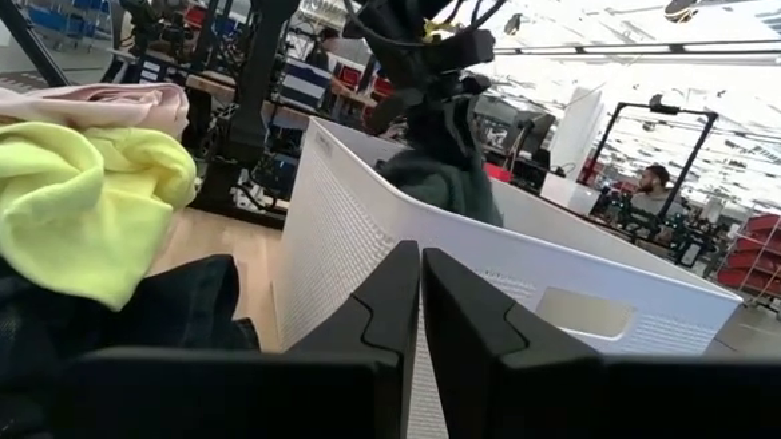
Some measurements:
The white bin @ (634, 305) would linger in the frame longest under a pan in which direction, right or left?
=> Right.
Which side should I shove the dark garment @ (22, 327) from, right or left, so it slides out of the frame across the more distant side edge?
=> Left.
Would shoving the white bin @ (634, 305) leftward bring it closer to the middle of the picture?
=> Yes.
